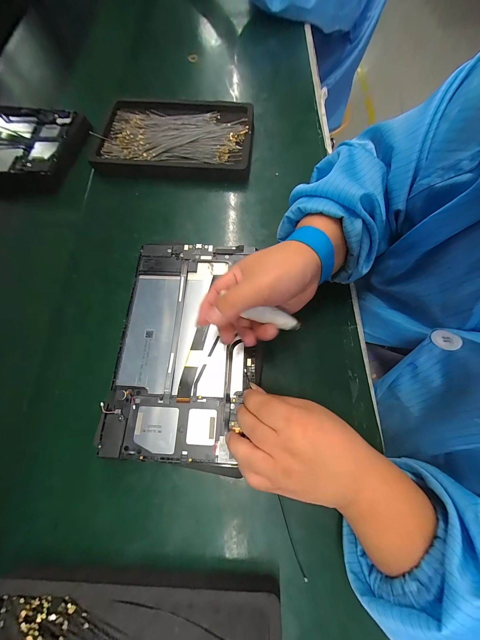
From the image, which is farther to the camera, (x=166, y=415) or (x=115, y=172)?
(x=115, y=172)

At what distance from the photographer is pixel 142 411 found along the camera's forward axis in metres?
0.233

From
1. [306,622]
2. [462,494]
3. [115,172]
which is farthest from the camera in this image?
[115,172]

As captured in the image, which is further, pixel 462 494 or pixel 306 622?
pixel 306 622

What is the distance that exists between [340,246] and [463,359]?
13.4 centimetres

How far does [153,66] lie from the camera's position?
496 millimetres

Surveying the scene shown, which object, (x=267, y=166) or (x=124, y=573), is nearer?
(x=124, y=573)

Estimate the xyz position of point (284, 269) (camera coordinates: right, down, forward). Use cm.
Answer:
(3.6, -4.0, 18.2)

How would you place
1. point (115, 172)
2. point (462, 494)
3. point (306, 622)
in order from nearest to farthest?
point (462, 494), point (306, 622), point (115, 172)

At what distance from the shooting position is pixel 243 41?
50.6 centimetres

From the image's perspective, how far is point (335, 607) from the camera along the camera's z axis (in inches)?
7.88

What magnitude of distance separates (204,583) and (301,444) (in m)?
0.153

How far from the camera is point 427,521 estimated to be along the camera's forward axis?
0.510 feet

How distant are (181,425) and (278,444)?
10.1 cm

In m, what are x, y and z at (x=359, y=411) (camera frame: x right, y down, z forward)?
(0.131, 0.100, 0.251)

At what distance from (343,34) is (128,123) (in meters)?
0.575

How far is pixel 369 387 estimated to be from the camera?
0.261 m

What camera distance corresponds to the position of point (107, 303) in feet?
1.693

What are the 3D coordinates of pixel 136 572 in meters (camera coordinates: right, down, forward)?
(-0.091, 0.222, 0.202)

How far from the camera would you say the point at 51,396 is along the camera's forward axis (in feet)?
1.678

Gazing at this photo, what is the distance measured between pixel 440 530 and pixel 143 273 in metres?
0.346

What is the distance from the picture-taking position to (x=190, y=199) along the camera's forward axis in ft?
1.192

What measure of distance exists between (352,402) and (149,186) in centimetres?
41.7
